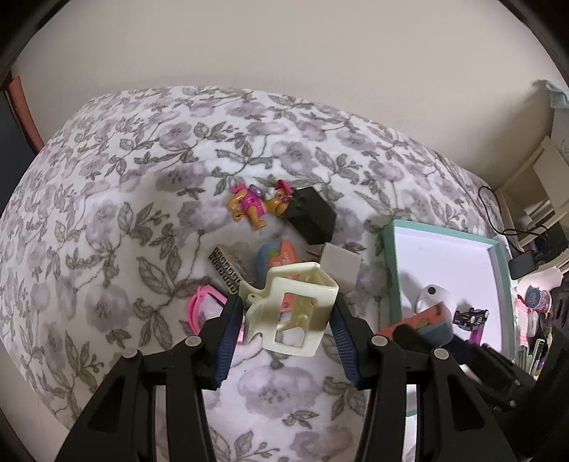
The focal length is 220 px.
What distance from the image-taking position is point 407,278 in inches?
9.35

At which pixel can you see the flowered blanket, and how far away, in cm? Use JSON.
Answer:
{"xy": [107, 213], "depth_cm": 22.2}

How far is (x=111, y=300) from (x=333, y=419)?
0.878ft

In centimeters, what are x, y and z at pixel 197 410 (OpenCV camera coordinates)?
(-2.4, 4.7, 4.5)

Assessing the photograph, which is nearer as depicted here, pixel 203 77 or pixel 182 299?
pixel 182 299

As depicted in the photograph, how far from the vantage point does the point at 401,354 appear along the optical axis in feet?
0.214

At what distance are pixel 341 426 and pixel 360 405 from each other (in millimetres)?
31

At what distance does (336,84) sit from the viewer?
1.143 feet

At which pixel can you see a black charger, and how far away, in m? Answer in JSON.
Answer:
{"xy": [313, 213], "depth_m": 0.208}

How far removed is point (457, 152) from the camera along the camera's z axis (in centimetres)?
38.4

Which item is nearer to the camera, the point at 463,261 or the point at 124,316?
the point at 124,316

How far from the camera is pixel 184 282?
205mm

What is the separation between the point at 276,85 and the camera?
0.375 m

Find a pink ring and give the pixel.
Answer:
[203, 309]

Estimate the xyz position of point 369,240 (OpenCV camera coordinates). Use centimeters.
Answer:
(10.6, -0.5, 25.5)

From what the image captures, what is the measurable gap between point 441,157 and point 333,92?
28.5 cm

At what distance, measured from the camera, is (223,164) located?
26.9cm

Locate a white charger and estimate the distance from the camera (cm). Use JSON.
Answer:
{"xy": [340, 266], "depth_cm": 20.9}

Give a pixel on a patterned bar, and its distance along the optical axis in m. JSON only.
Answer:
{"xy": [228, 270], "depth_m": 0.199}

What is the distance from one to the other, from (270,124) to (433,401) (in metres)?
0.384

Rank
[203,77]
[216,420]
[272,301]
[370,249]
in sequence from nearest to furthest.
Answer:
[272,301], [216,420], [370,249], [203,77]

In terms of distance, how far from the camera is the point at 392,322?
0.207m
